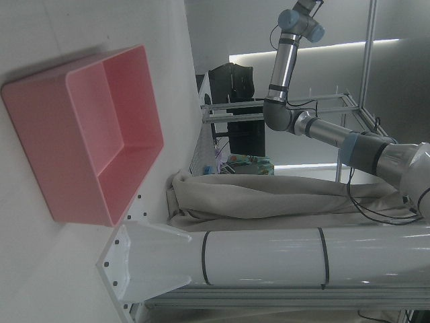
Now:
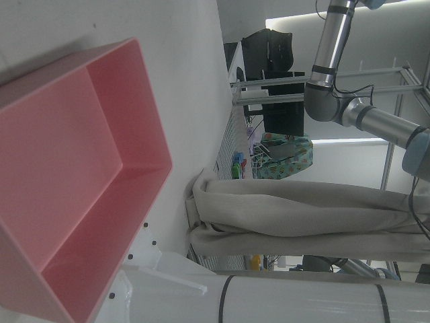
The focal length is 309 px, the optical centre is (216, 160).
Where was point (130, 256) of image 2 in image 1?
[129, 216]
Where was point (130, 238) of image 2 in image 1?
[139, 183]
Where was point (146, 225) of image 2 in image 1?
[139, 196]
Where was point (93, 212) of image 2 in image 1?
[106, 172]
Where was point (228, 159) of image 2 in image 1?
[199, 171]
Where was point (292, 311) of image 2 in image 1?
[257, 247]
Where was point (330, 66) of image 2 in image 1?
[282, 85]
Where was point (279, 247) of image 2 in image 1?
[246, 228]
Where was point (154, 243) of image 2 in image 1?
[145, 214]
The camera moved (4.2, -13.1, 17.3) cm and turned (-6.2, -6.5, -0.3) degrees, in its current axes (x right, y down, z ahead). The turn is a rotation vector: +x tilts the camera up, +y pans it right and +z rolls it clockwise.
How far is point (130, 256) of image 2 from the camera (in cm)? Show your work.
In image 1: (129, 216)
Lens distortion: small
Without the rotation = (129, 216) rotated by (6.2, 6.5, 0.3) degrees = (167, 181)
Disparity in y = 181 - 256 = -75 px
Pixels from centre = 181 - 160 = 21 px
Depth = (focal length · move down - pixels from centre · move ahead) / disparity = (309 · (-13.1) - 21 · 17.3) / (-75) = (-4047.9 - 363.3) / (-75) = -4411.2 / (-75) = 58.8 cm
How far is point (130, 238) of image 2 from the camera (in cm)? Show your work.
In image 1: (139, 183)
Lens distortion: small
Without the rotation = (139, 183) rotated by (6.2, 6.5, 0.3) degrees = (175, 149)
Disparity in y = 149 - 238 = -89 px
Pixels from centre = 149 - 160 = -11 px
Depth = (focal length · move down - pixels from centre · move ahead) / disparity = (309 · (-13.1) - (-11) · 17.3) / (-89) = (-4047.9 - (-190.3)) / (-89) = -3857.6 / (-89) = 43.3 cm
